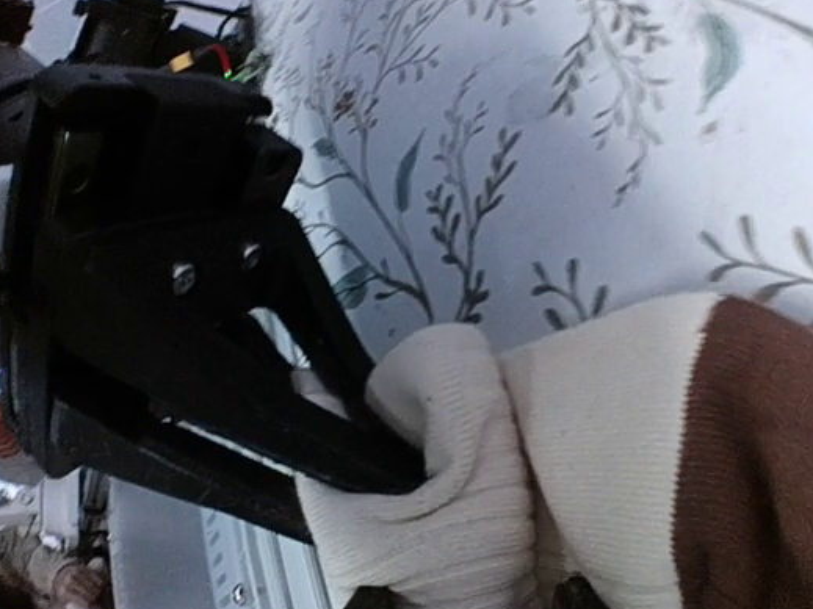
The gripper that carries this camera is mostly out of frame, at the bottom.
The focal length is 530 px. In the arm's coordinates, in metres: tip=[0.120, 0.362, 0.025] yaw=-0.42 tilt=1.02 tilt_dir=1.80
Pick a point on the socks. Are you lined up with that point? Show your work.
Socks: at (621, 410)
Where the gripper would land if it went straight down: (473, 600)
Error right in the picture ≈ 0.035 m
Error up in the picture ≈ 0.033 m
Picture right, in the arm's axes = (cos(yaw), sin(yaw)) = (cos(-0.42), sin(-0.42)) = (0.913, -0.408)
Picture up, in the arm's axes = (-sin(yaw), cos(yaw)) = (0.408, 0.913)
Move = error right × picture right + error up × picture up = 0.035 × (0.913, -0.408) + 0.033 × (0.408, 0.913) = (0.045, 0.016) m
New position = tip + move = (0.120, 0.362) + (0.045, 0.016) = (0.165, 0.378) m
Distance to move = √(0.045² + 0.016²) = 0.048 m
Lined up (within 0.02 m)? 0.048 ≥ 0.02, so no
